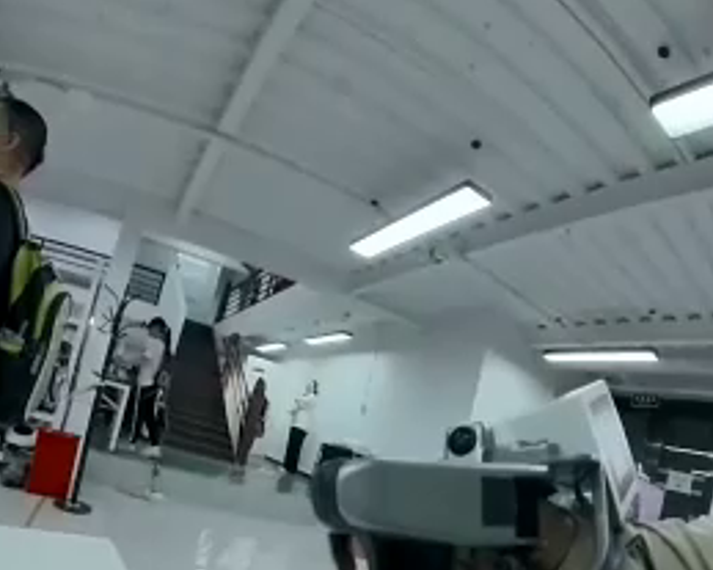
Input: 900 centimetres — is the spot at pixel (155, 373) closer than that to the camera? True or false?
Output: True.
